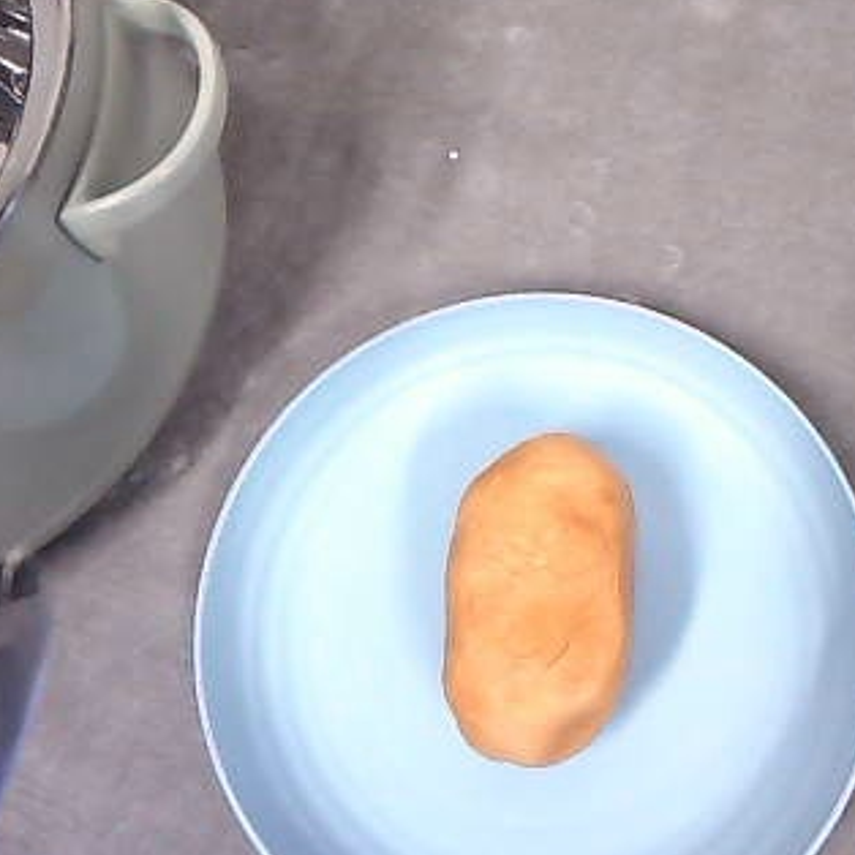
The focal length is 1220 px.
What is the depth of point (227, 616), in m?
0.377
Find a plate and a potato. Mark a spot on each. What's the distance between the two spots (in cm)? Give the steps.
Plate: pixel (668, 831), depth ≈ 34.9 cm
Potato: pixel (543, 556), depth ≈ 32.7 cm
Gap in the image plane ≈ 8.9 cm
Depth gap = 34.9 − 32.7 = 2.2 cm
Total distance = √(gap in the image plane² + depth gap²) = √(8.9² + 2.2²) = 9.2 cm
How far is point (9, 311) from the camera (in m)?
0.319
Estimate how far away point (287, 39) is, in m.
0.481
